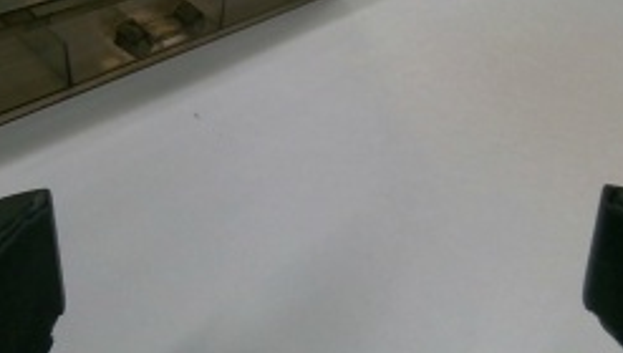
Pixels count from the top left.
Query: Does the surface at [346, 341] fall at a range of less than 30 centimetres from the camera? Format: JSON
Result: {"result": true}
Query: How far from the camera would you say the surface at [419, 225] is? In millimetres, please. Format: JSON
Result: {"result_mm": 186}
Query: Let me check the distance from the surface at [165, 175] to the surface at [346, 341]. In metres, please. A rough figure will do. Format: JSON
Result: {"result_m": 0.08}
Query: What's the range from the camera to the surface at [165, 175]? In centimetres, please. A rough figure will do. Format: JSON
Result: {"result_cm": 18}
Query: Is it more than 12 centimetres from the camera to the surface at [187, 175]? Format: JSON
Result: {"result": true}
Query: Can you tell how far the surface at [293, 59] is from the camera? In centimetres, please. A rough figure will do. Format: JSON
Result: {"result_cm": 24}
